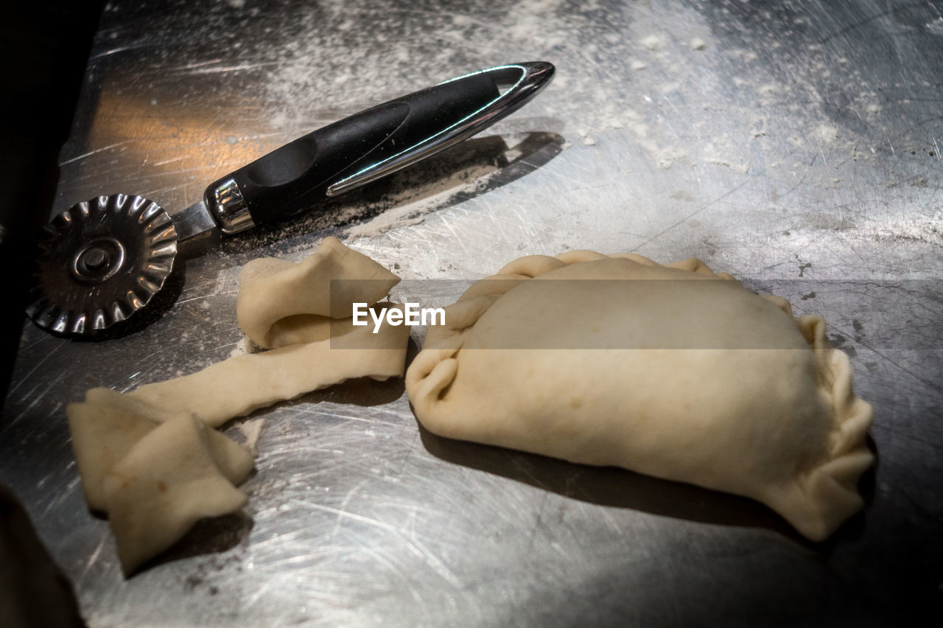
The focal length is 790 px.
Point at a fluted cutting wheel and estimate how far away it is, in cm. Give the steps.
Position in the image: (100, 264)
Endpoints: (34, 321), (162, 209)
Size in pixels = sqrt((162 - 34)^2 + (321 - 209)^2) = 170 px
Real size: about 5.6 cm
Distance = focal length * real size / size in pixels = 790 * 5.6 / 170 = 26.0 cm
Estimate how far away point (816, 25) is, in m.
0.319
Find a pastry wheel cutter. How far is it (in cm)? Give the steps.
Position in the image: (264, 189)
Endpoints: (30, 295), (551, 65)
Size in pixels = sqrt((551 - 30)^2 + (295 - 65)^2) = 570 px
Real size: about 19.0 cm
Distance = focal length * real size / size in pixels = 790 * 19.0 / 570 = 26.3 cm
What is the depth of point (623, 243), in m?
0.274
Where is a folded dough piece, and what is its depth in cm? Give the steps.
Position in the image: (659, 394)
Endpoints: (429, 330), (863, 432)
Size in pixels = sqrt((863 - 429)^2 + (432 - 330)^2) = 446 px
Real size: about 12.2 cm
Distance = focal length * real size / size in pixels = 790 * 12.2 / 446 = 21.6 cm
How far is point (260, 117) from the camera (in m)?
0.304
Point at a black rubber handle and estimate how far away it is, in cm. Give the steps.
Position in the image: (351, 147)
Endpoints: (206, 201), (492, 79)
Size in pixels = sqrt((492 - 206)^2 + (201 - 79)^2) = 311 px
Real size: about 10.4 cm
Distance = focal length * real size / size in pixels = 790 * 10.4 / 311 = 26.4 cm
